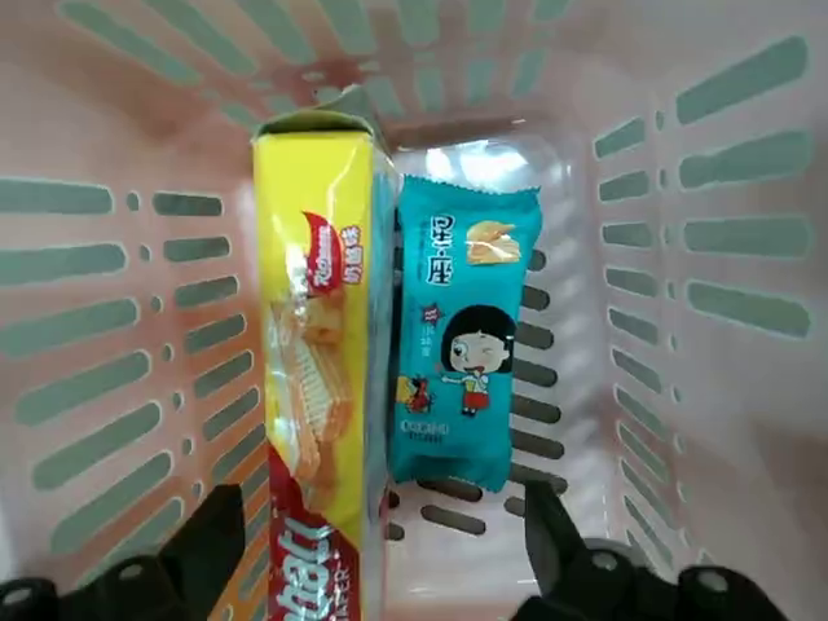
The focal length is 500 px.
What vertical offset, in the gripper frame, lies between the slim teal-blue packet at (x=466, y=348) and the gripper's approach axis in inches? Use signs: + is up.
1.4
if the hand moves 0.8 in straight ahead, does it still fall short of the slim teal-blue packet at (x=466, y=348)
Yes
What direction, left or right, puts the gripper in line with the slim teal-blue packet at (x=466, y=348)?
right
